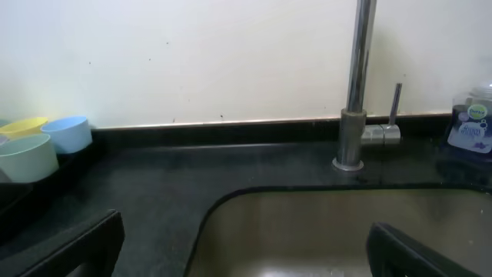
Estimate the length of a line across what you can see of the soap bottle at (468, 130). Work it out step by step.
Physical size ≈ 10.5 cm
Edge pixels: (468, 92), (468, 155)
Size in the image = 155 - 92 = 63 px
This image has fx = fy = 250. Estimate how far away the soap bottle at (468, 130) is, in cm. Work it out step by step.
Depth = focal length · physical size / size in the image = 250 · 10.5 / 63 = 41.7 cm
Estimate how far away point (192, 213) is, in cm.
35.0
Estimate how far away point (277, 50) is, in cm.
44.9
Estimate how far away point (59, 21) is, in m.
0.454
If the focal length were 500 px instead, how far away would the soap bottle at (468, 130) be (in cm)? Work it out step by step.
Depth = focal length · physical size / size in the image = 500 · 10.5 / 63 = 83.3 cm
